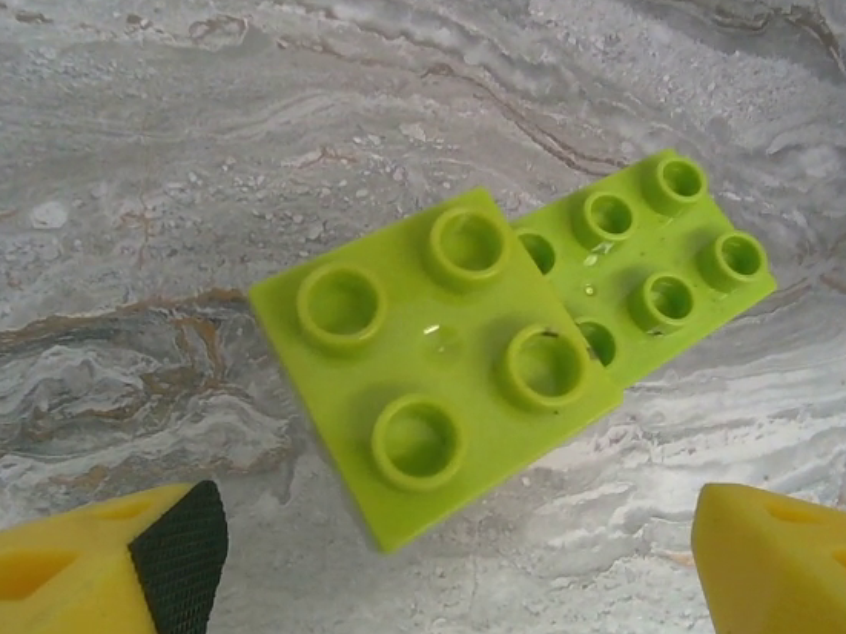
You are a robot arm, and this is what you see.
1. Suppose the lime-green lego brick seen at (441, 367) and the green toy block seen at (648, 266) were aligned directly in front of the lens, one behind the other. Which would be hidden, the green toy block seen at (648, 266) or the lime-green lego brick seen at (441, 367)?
the green toy block
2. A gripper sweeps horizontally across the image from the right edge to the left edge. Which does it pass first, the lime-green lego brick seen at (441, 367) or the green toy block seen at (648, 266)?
the green toy block
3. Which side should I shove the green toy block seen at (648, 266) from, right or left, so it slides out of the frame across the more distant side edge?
right
